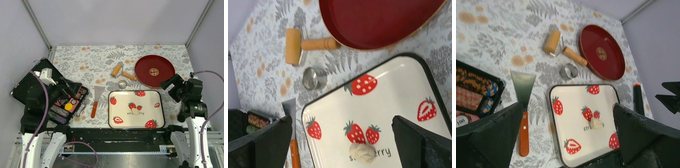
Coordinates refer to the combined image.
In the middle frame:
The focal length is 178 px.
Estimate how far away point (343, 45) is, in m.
0.370
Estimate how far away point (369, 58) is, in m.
0.364
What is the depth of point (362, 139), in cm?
38.5
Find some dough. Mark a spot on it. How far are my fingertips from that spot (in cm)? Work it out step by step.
Where the fingertips would meet: pixel (342, 118), depth ≈ 14.9 cm
Dough: pixel (362, 152), depth ≈ 35.4 cm
Forward = object depth - fingertip depth = 35.4 - 14.9 = 20.5 cm
Right of the fingertips ≈ 3.9 cm
Down from the fingertips ≈ 9.3 cm
Straight-line distance = √(forward² + right² + down²) = √(20.5² + 3.9² + 9.3²) = 22.8 cm
